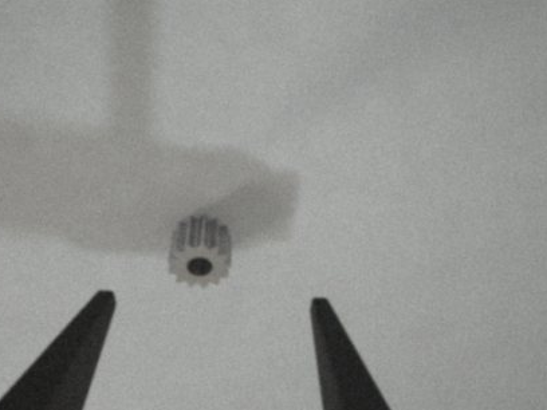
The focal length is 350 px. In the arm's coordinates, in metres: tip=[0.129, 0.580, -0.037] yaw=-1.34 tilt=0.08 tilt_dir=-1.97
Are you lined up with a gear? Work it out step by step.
Gear: pixel (200, 245)
Where the gripper would land: (215, 215)
Gap right in the picture ≈ -0.006 m
Gap up in the picture ≈ 0.000 m
Picture right, in the arm's axes = (cos(yaw), sin(yaw)) = (cos(-1.34), sin(-1.34)) = (0.229, -0.973)
Picture up, in the arm's axes = (-sin(yaw), cos(yaw)) = (0.973, 0.229)
Move = gap right × picture right + gap up × picture up = -0.006 × (0.229, -0.973) + 0.000 × (0.973, 0.229) = (-0.001, 0.006) m
New position = tip + move = (0.129, 0.580) + (-0.001, 0.006) = (0.128, 0.586) m
Distance to move = √((-0.001)² + 0.006²) = 0.006 m
Lined up (within 0.02 m)? 0.006 < 0.02, so yes
